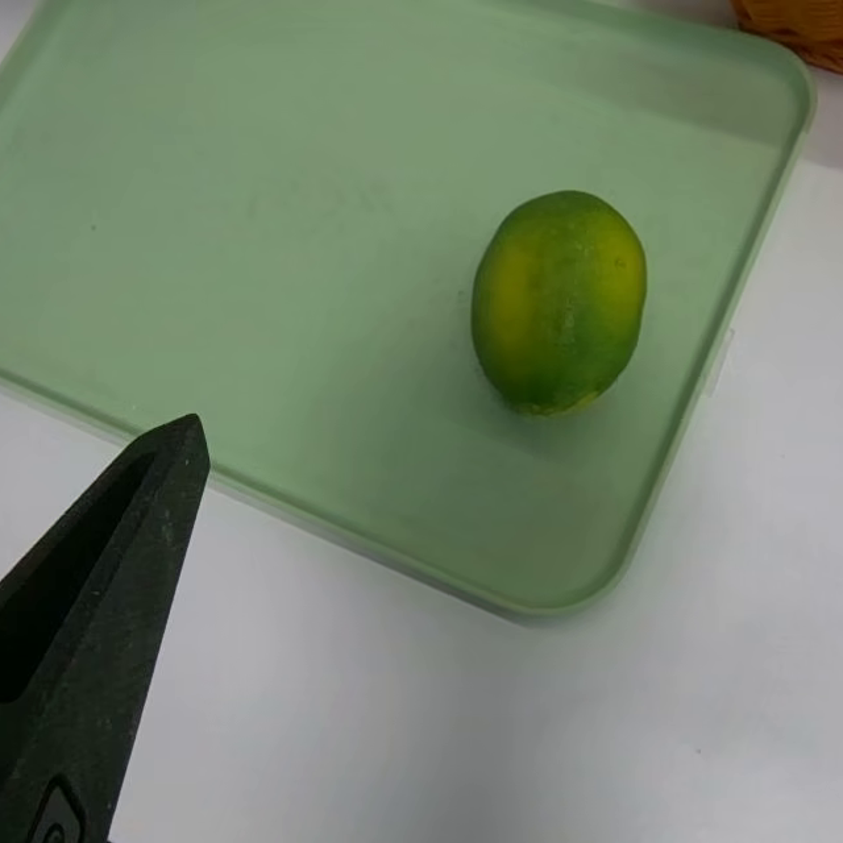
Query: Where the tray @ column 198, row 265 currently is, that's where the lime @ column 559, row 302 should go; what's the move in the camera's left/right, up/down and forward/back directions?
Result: Left: 15.3 centimetres, then up: 3.8 centimetres, then forward: 10.0 centimetres.
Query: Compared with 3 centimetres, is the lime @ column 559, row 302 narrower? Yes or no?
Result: No.
